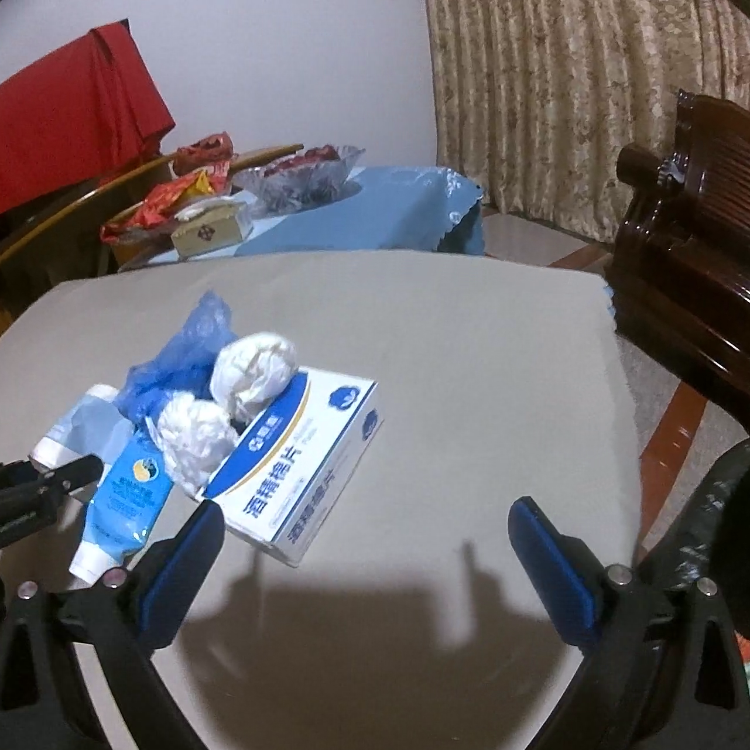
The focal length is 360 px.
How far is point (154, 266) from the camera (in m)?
0.531
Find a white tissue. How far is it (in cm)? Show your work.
Position in the image: (256, 366)
Endpoints: (218, 403), (284, 338)
Apparent size = √((284 - 218)² + (403 - 338)²) = 93 px
Real size ≈ 5.0 cm
Distance = focal length · real size / apparent size = 360 · 5.0 / 93 = 19.4 cm
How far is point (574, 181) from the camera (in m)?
1.435
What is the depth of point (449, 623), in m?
0.133
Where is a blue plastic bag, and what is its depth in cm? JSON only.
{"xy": [182, 366], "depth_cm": 19.9}
